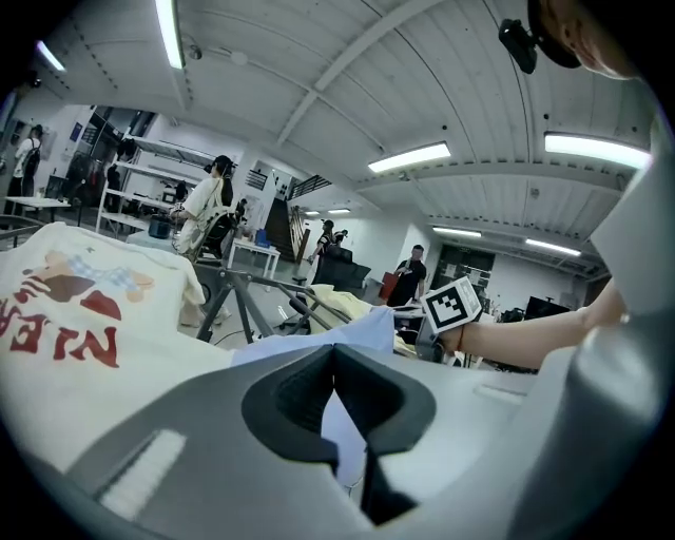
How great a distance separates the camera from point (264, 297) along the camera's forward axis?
2432mm

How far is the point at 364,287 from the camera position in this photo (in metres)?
4.05

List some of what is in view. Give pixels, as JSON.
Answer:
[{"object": "cloth", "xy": [348, 333]}]

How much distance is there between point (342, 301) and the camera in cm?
58.4

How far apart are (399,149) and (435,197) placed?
155.8 cm

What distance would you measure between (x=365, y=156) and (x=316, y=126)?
3.273 ft

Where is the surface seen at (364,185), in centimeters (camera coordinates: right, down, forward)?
(74.0, -185.9, 336.9)

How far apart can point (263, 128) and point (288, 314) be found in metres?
3.35

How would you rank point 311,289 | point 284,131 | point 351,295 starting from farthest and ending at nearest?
point 284,131
point 351,295
point 311,289

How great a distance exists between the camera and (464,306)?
0.20 m

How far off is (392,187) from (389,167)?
4.713 ft

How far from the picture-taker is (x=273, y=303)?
236.9cm

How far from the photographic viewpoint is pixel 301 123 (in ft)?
6.70

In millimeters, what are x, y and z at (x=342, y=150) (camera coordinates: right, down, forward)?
(186, -2116, 2520)

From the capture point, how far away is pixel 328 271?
1934mm

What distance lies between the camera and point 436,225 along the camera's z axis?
3801 mm

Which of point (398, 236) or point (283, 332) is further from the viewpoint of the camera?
point (398, 236)

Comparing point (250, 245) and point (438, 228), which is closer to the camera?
point (250, 245)
